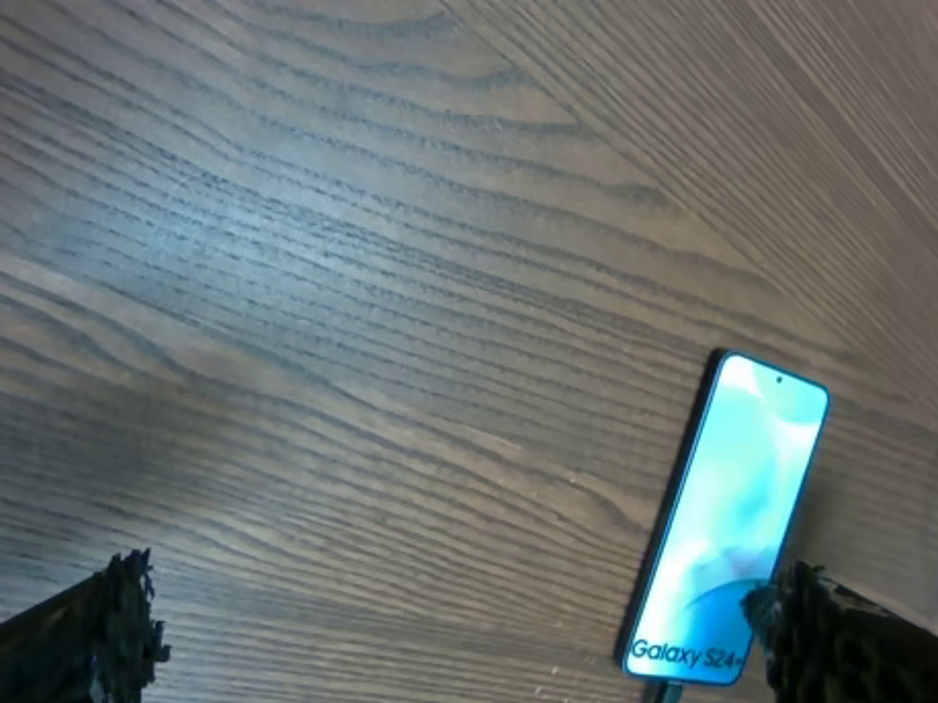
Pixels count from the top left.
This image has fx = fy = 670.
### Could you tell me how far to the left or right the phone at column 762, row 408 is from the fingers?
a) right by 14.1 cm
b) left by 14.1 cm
a)

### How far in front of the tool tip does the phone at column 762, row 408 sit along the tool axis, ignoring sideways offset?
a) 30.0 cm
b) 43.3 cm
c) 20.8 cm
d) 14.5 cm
c)

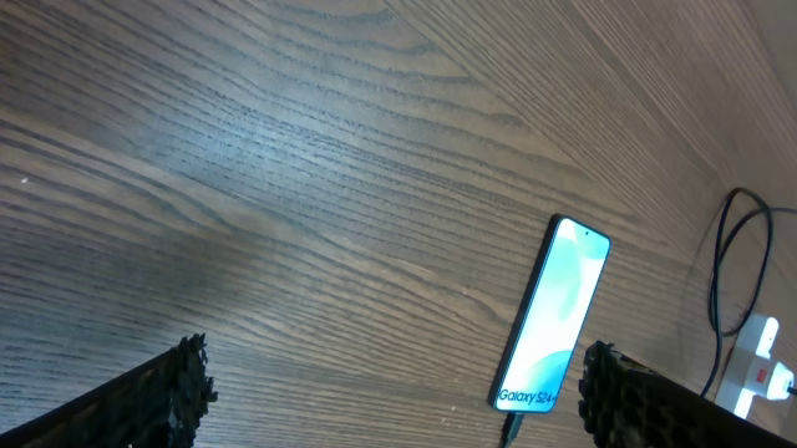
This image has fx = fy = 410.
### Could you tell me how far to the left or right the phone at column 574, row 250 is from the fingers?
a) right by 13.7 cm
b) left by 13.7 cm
a)

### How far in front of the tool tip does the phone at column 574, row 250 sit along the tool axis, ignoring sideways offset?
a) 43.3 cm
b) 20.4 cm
b)

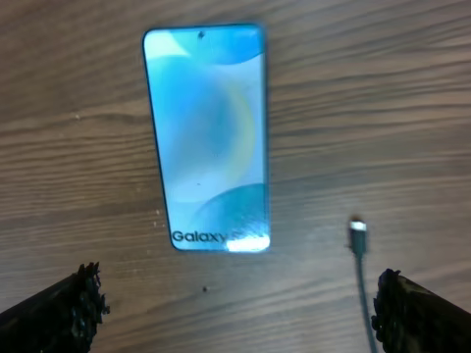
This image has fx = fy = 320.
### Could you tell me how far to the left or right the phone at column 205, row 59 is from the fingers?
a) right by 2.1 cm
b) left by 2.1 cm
b)

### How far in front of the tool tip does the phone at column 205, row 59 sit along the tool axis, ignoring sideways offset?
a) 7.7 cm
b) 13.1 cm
b)

